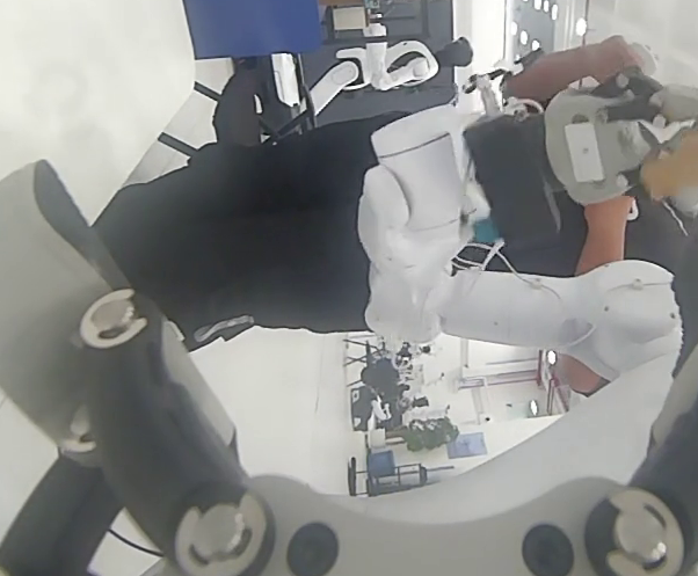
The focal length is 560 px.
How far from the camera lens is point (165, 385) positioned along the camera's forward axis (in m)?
0.08

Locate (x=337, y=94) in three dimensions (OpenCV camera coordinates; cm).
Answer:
(-9.0, -128.6, 362.3)

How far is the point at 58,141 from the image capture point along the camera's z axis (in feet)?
1.31

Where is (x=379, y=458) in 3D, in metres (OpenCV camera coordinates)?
(0.371, 1.905, 6.813)

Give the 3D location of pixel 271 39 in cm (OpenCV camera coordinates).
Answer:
(-11.1, -33.7, 73.5)

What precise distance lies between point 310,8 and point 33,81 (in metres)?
0.45

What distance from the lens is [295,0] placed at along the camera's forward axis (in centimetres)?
71.0

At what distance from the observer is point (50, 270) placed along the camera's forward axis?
3.43 inches

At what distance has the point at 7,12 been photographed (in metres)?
0.34

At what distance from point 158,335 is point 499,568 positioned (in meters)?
0.05

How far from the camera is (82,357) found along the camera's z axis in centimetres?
8.3

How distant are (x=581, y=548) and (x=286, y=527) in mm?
32

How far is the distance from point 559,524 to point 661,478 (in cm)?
1.5

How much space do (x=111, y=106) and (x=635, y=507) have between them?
20.00 inches

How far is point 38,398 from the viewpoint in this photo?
83mm

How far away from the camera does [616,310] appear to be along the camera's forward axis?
0.61m

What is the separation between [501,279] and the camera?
0.70 m
